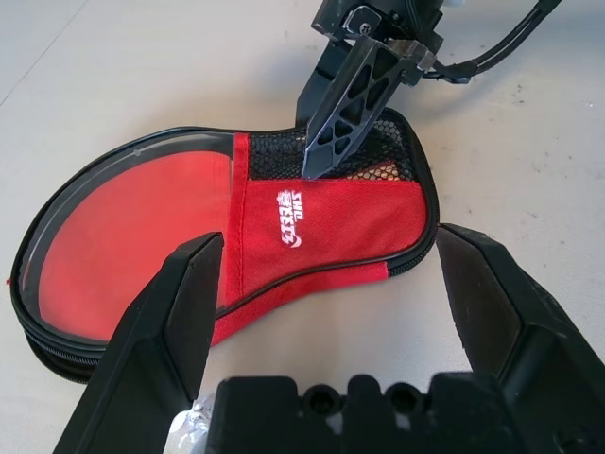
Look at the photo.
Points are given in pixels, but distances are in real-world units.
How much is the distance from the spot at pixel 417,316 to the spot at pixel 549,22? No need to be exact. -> Taking depth into account, the spot at pixel 417,316 and the spot at pixel 549,22 are 263 mm apart.
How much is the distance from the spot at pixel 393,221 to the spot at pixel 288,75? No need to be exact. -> Taking depth into account, the spot at pixel 393,221 and the spot at pixel 288,75 are 178 mm apart.
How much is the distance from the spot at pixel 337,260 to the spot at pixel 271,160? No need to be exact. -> Taking depth into account, the spot at pixel 337,260 and the spot at pixel 271,160 are 93 mm apart.
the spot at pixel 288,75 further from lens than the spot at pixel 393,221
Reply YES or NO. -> YES
